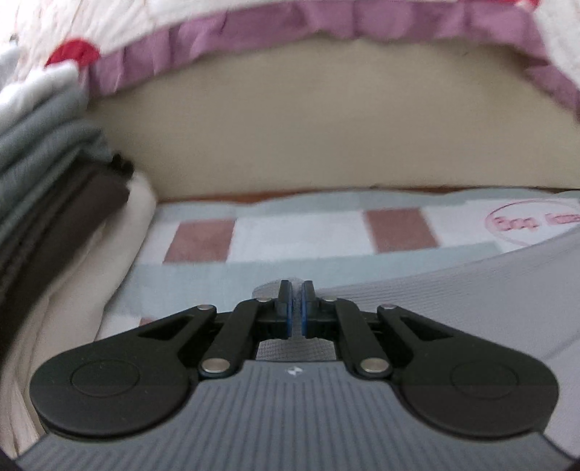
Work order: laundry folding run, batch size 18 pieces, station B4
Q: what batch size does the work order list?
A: The work order lists a batch size of 18 pieces.
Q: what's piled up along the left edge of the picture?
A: It's a stack of cloth items in white, grey and dark colours.
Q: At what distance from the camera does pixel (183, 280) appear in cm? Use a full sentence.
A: Pixel (183, 280) appears at a camera distance of 20.3 centimeters.
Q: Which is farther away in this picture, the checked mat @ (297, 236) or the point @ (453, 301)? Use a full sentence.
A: Seen from the camera, of the checked mat @ (297, 236) and the point @ (453, 301) the further one is the checked mat.
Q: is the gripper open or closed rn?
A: Closed or nearly closed.
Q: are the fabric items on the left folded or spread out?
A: They're folded and stacked on top of each other.
